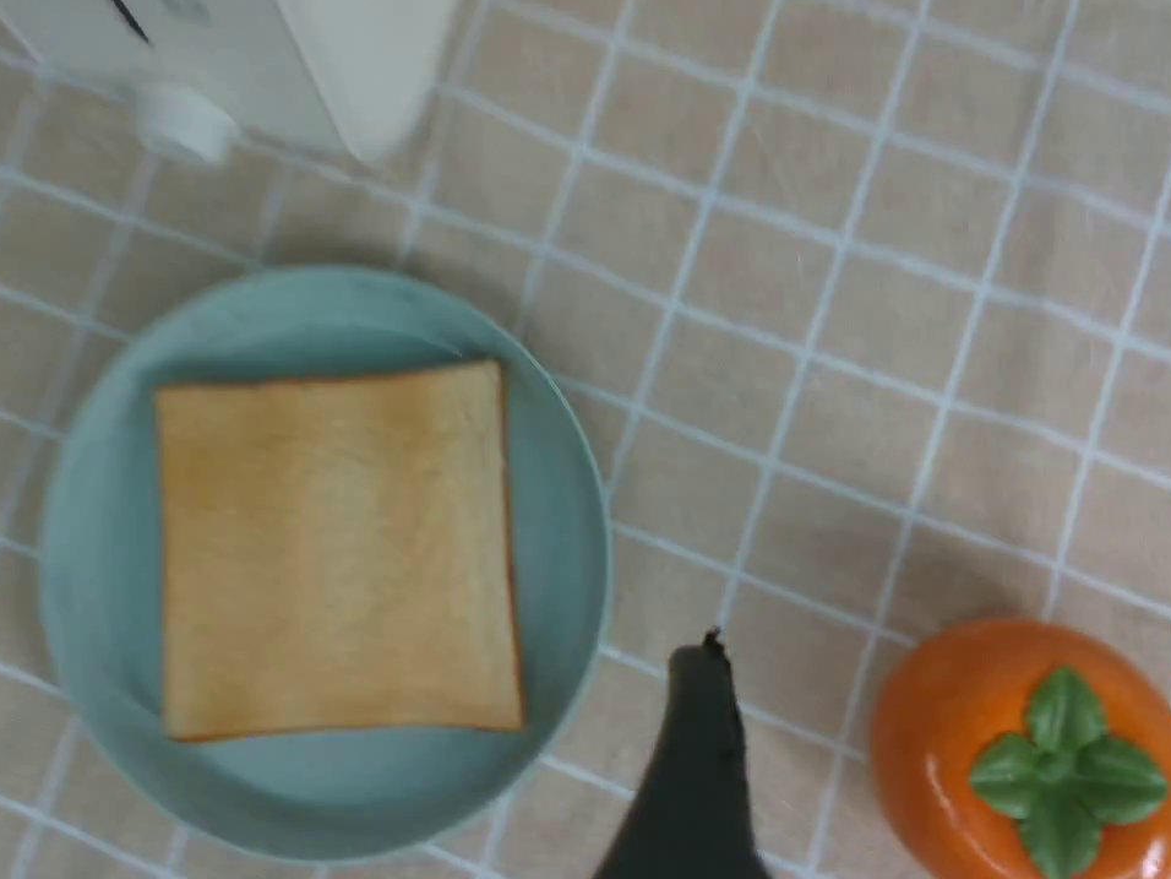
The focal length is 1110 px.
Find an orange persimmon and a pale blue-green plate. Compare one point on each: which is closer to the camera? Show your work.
Orange persimmon: pixel (962, 684), depth ≈ 30.4 cm
Pale blue-green plate: pixel (341, 795), depth ≈ 36.3 cm
Depths: 30.4 < 36.3
Answer: orange persimmon
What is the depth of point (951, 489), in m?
0.37
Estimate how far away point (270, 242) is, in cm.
39.3
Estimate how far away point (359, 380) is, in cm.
36.5
